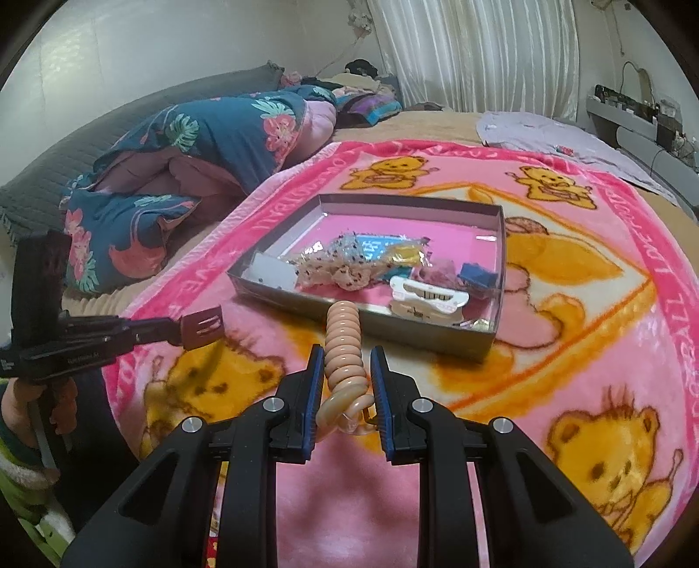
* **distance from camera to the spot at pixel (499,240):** 29 centimetres
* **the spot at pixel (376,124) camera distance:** 117 centimetres
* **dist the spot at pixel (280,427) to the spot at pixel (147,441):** 26 centimetres
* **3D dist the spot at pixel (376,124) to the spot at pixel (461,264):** 119 centimetres
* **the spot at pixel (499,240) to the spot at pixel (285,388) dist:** 31 centimetres
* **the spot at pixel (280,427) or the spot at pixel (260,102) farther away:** The spot at pixel (260,102)
